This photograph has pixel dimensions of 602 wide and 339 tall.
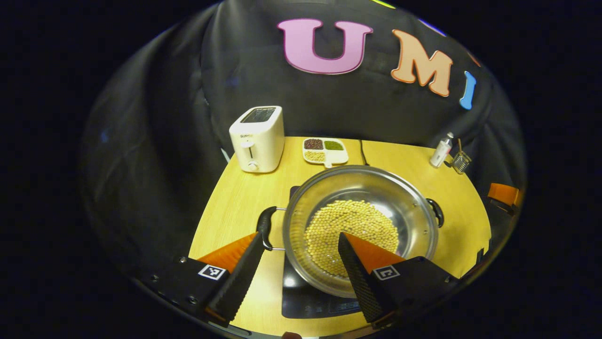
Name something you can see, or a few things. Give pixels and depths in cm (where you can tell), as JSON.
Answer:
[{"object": "steel pot", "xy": [360, 225], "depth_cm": 25.7}, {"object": "white toaster", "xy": [257, 138], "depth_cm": 35.7}, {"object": "white divided dish", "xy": [326, 151], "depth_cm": 51.2}, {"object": "dark induction cooktop", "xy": [311, 296]}]

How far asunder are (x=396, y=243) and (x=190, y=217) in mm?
730

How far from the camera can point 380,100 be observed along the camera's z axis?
0.446m

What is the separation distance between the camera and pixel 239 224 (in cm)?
31.1

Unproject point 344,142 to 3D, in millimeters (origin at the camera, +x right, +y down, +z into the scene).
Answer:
(173, -136, 580)

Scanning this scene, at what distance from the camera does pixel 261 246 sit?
0.416 ft

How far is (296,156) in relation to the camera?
1.670 ft

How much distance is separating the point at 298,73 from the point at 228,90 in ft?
0.918

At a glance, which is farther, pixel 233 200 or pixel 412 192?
pixel 233 200

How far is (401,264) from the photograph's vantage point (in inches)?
2.41

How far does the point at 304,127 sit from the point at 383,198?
428 millimetres

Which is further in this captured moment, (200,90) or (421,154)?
(421,154)

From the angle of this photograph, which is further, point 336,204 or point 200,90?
point 200,90

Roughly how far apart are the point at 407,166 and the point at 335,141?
0.309 meters

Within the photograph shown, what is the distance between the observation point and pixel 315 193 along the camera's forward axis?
0.276 m

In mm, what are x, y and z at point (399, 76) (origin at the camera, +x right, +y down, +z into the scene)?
(345, -387, 336)

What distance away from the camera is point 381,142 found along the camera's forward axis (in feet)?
1.949

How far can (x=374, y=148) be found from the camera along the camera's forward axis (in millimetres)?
558
